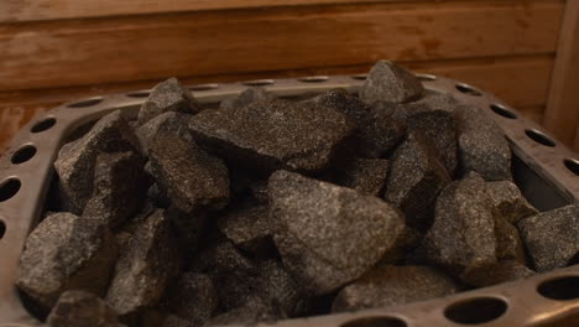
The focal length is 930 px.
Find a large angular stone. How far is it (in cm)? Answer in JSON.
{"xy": [274, 134], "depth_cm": 69.3}
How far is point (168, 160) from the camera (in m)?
0.681
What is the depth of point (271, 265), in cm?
66.7
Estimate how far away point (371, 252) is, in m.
0.617
